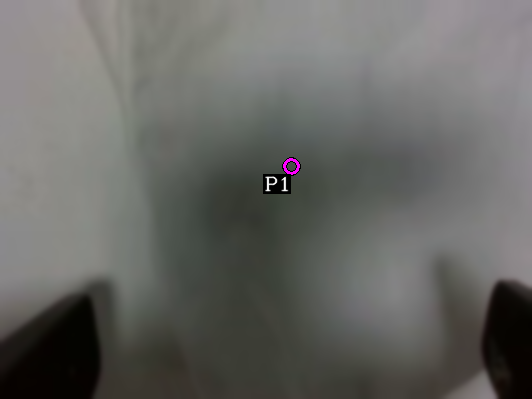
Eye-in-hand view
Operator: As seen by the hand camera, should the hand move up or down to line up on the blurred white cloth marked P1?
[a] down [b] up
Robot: b
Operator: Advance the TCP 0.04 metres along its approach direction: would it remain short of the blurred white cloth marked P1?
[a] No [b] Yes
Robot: a
